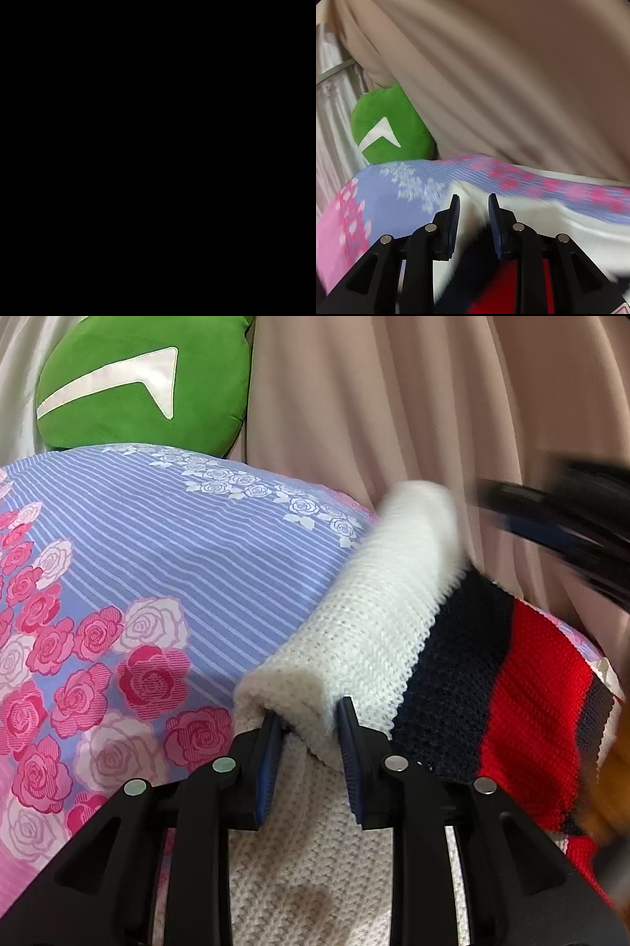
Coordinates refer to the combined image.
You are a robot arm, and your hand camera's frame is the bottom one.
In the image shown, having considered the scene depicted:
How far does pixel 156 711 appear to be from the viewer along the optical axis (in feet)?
0.346

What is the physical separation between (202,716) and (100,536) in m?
0.137

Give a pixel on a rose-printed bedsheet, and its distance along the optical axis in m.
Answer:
(125,569), 0.139 m

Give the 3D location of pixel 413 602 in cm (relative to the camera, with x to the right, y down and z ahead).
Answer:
(4.7, -1.4, 13.9)

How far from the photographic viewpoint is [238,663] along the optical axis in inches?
5.09

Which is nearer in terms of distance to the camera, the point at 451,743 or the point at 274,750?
the point at 274,750

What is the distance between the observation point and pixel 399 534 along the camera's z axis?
0.157 meters

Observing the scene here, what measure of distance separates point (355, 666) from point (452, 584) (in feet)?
0.293

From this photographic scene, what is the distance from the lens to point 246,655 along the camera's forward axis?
0.436 feet

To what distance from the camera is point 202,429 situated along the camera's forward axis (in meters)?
0.299

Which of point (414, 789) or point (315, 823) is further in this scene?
point (315, 823)

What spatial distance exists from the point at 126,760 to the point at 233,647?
69 millimetres

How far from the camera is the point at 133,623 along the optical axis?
123mm

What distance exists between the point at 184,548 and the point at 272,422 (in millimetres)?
260

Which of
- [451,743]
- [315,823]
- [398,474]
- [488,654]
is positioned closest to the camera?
[315,823]

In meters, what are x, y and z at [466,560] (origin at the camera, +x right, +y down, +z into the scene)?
(0.098, -0.046, 0.173)

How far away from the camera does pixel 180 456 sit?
9.13 inches

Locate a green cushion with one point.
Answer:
(144,384)

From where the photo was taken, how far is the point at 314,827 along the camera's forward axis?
0.270ft
